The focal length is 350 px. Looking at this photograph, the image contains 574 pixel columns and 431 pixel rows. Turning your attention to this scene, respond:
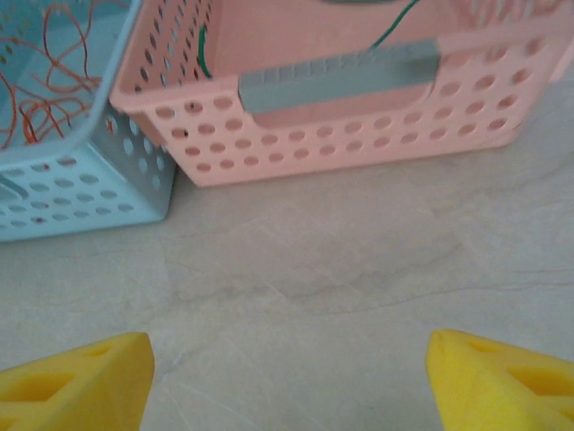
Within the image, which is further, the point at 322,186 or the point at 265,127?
the point at 322,186

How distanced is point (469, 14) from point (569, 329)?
0.21 metres

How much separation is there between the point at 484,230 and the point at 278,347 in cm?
11.9

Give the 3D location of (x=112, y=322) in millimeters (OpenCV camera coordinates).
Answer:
(-95, 59, 195)

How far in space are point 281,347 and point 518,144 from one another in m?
0.17

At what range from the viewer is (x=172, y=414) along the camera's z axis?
0.540ft

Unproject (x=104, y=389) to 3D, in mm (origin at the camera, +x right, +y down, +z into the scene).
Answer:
(-37, 35, 71)

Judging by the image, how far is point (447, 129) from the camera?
182 millimetres

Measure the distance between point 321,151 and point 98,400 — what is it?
15.7cm

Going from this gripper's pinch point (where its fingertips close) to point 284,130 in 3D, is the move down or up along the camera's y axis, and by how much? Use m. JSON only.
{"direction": "up", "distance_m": 0.079}

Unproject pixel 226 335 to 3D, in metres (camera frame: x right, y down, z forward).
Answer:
(-0.029, 0.060, 0.178)

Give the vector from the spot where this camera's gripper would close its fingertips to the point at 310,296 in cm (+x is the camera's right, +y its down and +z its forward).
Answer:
(1.3, 0.6, 8.6)

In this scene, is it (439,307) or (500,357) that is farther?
(439,307)

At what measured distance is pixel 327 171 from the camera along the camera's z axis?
0.22m

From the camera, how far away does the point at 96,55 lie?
339mm

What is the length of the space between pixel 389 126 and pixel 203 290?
0.13 m

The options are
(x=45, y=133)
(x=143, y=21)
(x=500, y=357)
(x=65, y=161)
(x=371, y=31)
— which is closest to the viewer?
(x=500, y=357)

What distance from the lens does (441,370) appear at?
8.5 cm

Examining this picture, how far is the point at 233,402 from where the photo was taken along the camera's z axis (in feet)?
0.53

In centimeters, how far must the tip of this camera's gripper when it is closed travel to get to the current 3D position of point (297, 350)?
8.0

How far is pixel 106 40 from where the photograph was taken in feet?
1.15

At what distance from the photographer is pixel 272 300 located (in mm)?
183

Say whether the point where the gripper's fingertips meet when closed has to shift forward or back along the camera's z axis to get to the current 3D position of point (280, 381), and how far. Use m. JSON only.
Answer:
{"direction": "forward", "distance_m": 0.069}

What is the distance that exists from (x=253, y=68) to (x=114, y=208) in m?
0.15

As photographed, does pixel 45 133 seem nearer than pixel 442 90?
No

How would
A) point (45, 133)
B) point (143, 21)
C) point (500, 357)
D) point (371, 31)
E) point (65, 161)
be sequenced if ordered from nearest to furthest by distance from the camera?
point (500, 357)
point (65, 161)
point (143, 21)
point (371, 31)
point (45, 133)

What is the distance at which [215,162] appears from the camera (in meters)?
0.20
